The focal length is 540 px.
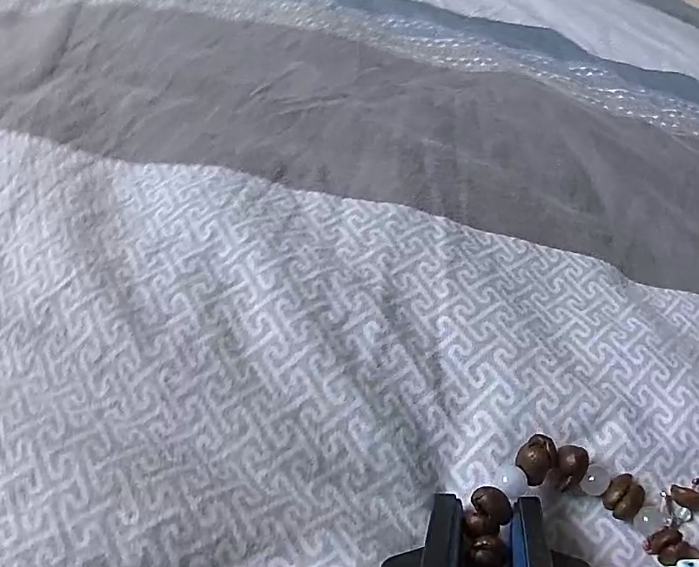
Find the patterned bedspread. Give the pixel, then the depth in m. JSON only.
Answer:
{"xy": [169, 348], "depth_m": 0.121}

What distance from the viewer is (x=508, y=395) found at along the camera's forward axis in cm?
12.3

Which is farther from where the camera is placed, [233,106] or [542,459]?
[233,106]

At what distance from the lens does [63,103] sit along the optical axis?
0.194 meters

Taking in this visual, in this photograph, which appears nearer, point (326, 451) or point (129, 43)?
point (326, 451)

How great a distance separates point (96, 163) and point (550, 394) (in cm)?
16.1

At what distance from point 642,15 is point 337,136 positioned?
52.5 cm

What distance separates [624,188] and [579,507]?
0.154 metres

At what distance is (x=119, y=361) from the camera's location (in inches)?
4.59

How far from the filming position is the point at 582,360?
0.134 metres

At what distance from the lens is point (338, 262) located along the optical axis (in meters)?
0.148

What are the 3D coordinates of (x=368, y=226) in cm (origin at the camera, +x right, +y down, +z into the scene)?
(0.5, -1.7, 16.0)

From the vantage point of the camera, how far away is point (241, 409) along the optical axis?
0.370 ft

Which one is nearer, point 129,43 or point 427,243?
point 427,243

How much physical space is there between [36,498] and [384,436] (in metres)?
0.077

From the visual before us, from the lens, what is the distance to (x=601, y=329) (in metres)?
0.143

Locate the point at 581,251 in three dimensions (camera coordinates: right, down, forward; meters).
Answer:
(0.077, -0.012, 0.169)

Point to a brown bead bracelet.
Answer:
(574, 468)

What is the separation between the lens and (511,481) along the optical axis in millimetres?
107
